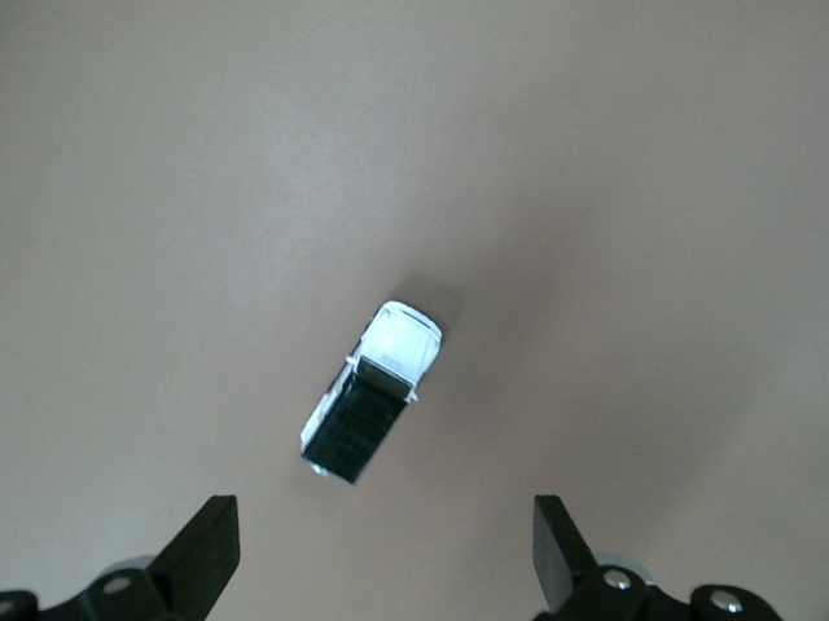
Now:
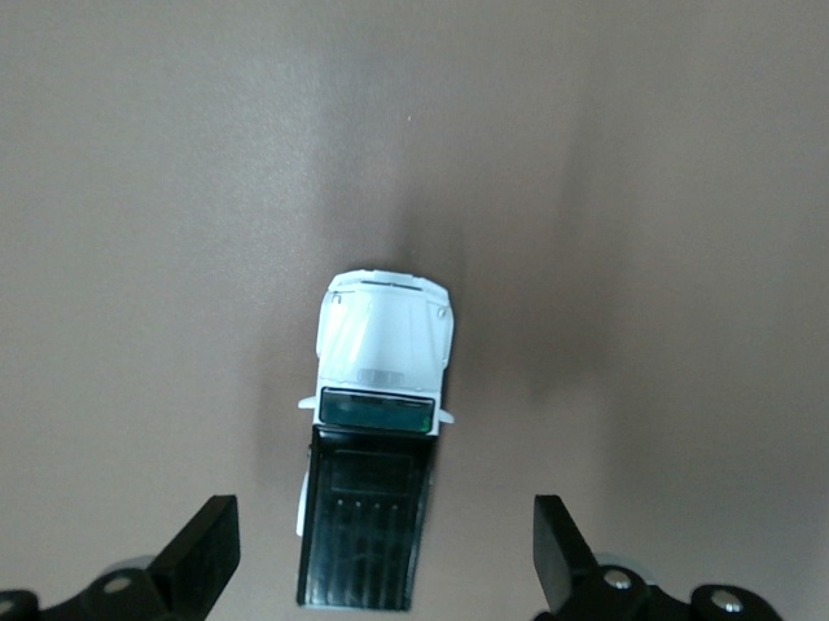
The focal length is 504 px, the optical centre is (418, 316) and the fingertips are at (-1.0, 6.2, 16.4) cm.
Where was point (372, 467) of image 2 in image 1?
[371, 403]
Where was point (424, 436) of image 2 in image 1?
[401, 399]
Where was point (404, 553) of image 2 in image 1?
[366, 453]
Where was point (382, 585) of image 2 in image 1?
[347, 465]
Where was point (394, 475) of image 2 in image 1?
[379, 412]
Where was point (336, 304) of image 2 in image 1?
[385, 317]
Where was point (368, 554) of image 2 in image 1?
[348, 445]
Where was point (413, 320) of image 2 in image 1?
[420, 342]
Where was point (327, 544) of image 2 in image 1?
[331, 431]
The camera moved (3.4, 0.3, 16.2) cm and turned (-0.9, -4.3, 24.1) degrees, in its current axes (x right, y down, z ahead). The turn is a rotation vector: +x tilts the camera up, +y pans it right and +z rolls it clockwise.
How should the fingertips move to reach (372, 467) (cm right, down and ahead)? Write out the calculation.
Match in image 1: (371, 403)
Lens distortion: small
Corrected for the turn = (371, 403) rotated by (0.9, 4.3, -24.1) degrees = (446, 399)
Disparity in x = 446 − 372 = 74 px
Pixels from centre = 446 − 418 = 28 px
Depth = (focal length × move right − pixels from centre × move ahead) / disparity = (504 × 3.4 − 28 × 16.2) / 74 = (1713.6 − 453.6) / 74 = 1260 / 74 = 17.0 cm
Right of the camera = (x − centre x) × depth / focal length = (372 − 418) × 17.0 / 504 = -1.6 cm
Down from the camera = (y − centre y) × depth / focal length = (467 − 316) × 17.0 / 504 = 5.1 cm
From the fingertips = (right, down, depth) − fingertips = (-1.6, 5.1, 17.0) − (-1.0, 6.2, 16.4) = (-0.6, -1.1, 0.6) cm
Between the fingers? maybe
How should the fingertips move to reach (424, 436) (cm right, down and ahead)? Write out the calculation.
Match in image 1: (401, 399)
Lens distortion: small
Corrected for the turn = (401, 399) rotated by (0.9, 4.3, -24.1) degrees = (471, 383)
Disparity in y = 383 − 436 = -53 px
Pixels from centre = 383 − 316 = 67 px
Depth = (focal length × move down − pixels from centre × move ahead) / disparity = (504 × 0.3 − 67 × 16.2) / (-53) = (151.2 − 1085.4) / (-53) = -934.2 / (-53) = 17.6 cm
Right of the camera = (x − centre x) × depth / focal length = (424 − 418) × 17.6 / 504 = 0.2 cm
Down from the camera = (y − centre y) × depth / focal length = (436 − 316) × 17.6 / 504 = 4.2 cm
From the fingertips = (right, down, depth) − fingertips = (0.2, 4.2, 17.6) − (-1.0, 6.2, 16.4) = (1.2, -2.0, 1.2) cm
Between the fingers? no
